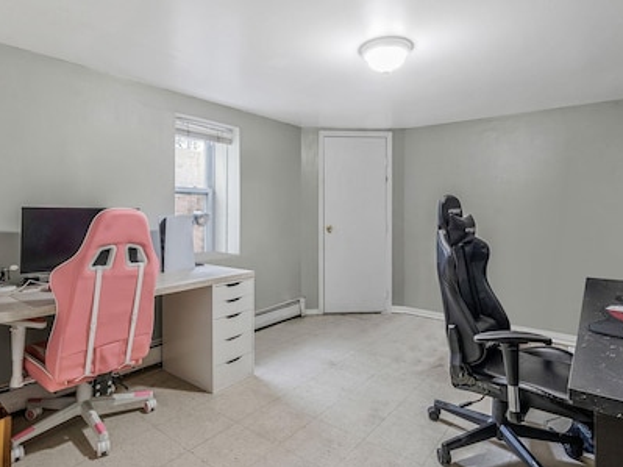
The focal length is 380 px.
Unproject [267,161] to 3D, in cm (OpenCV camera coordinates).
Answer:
(-47, -78, 398)

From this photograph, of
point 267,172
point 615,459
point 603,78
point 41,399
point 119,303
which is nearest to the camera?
point 615,459

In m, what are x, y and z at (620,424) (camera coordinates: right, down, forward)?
(0.82, 0.50, 1.06)

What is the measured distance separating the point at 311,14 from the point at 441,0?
610 mm

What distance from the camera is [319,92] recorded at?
3.08 metres

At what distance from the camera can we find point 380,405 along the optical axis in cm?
248

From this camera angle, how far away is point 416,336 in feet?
12.4

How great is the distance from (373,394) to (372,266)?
2.07m

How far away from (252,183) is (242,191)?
148mm

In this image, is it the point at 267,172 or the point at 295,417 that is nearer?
the point at 295,417

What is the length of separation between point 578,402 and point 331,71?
2304mm

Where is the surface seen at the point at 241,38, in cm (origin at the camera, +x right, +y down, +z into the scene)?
(-40, -112, 207)

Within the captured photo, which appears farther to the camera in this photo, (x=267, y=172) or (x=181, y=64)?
(x=267, y=172)

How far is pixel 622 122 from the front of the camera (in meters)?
3.24

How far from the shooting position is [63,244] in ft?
7.50

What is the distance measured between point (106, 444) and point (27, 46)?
2.30 metres

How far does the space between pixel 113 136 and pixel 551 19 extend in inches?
111

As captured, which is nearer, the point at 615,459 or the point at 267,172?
the point at 615,459

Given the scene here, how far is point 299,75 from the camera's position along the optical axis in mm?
2682

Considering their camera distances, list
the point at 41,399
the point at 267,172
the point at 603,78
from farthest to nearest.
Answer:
the point at 267,172 → the point at 603,78 → the point at 41,399

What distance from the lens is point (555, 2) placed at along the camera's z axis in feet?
5.56

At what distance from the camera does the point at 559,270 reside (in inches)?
142

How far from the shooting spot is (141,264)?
1923mm
